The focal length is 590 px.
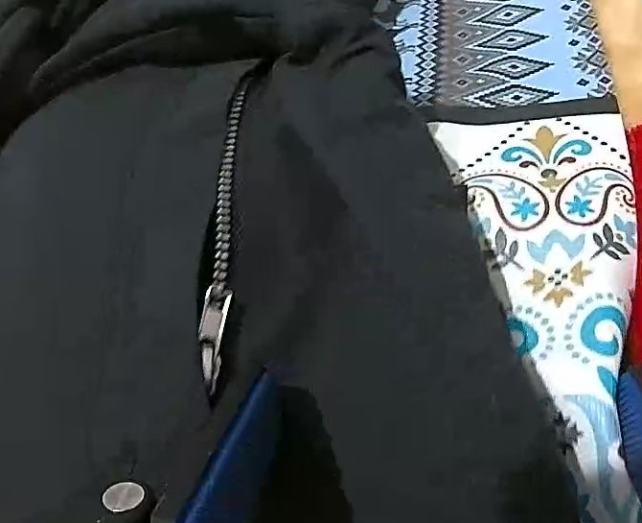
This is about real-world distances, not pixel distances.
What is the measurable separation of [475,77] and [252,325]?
99mm

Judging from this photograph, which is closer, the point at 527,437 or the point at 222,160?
the point at 527,437

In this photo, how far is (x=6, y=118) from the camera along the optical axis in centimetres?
19.8

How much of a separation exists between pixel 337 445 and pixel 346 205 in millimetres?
54

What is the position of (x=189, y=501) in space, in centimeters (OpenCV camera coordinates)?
(-2.0, 3.4, 7.8)

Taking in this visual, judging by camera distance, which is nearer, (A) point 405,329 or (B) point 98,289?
(A) point 405,329

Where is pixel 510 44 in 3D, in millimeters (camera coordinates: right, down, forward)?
(57, -68, 168)

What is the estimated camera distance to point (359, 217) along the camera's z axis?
0.437ft

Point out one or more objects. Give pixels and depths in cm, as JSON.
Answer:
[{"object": "crumpled black zip-up garment", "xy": [96, 209], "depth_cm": 15.3}]

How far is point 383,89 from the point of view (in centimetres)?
15.2

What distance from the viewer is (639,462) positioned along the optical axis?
0.283 feet

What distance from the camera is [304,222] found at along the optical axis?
0.135 meters

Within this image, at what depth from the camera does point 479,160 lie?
0.485 ft

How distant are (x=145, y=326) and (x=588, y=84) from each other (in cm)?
13.6

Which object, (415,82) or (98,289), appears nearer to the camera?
(98,289)

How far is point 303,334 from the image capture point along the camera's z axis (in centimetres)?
12.5

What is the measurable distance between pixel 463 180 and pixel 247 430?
8.4 cm

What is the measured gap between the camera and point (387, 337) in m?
0.120
